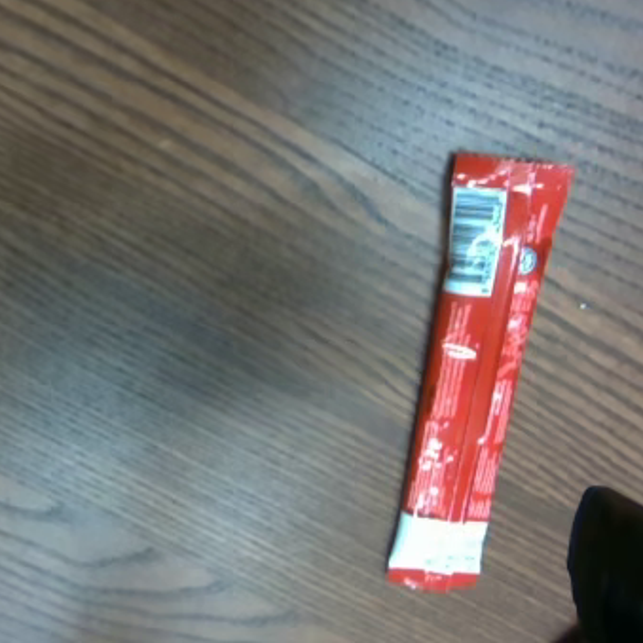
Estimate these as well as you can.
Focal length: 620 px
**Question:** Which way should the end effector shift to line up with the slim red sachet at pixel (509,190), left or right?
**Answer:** Looks like right.

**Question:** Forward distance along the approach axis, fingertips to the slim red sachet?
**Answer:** Estimated 11.3 cm.

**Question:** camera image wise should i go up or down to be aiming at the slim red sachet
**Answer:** Looks like up.

